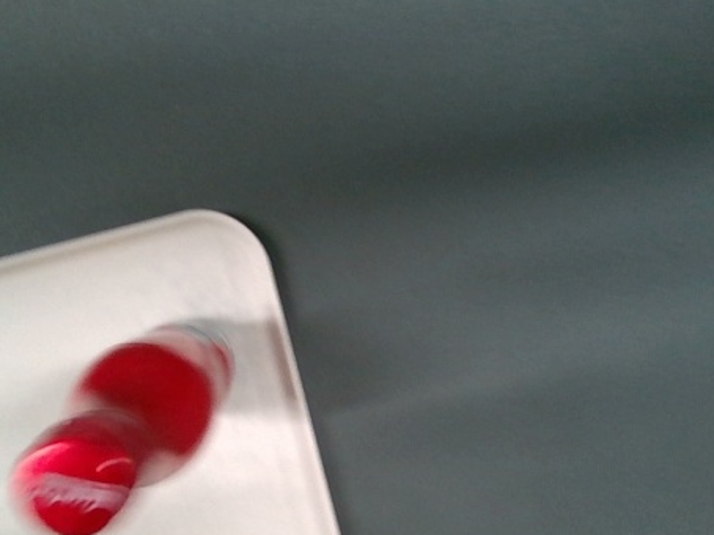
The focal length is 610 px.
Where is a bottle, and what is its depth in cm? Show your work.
Location: (142, 408)
Edges: (76, 389), (178, 467)
Apparent span = sqrt((178 - 76)^2 + (467 - 389)^2) = 128 px
True span ≈ 4.6 cm
Depth = focal length * true span / apparent span = 610 * 4.6 / 128 = 21.9 cm
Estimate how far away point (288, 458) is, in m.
0.33
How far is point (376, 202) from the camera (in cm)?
31.5
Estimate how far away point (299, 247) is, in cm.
31.6
